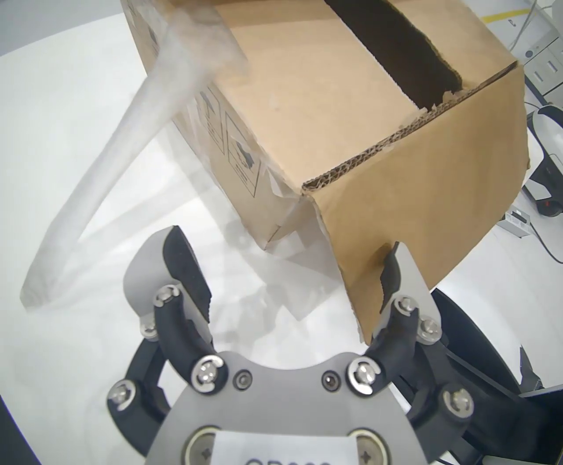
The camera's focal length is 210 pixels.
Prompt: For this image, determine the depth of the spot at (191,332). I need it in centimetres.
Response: 7.4 cm

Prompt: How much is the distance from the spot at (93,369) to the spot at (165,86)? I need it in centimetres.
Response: 25.0 cm

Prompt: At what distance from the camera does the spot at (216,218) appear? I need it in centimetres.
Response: 24.4 cm

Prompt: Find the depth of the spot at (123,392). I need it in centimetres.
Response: 6.5 cm

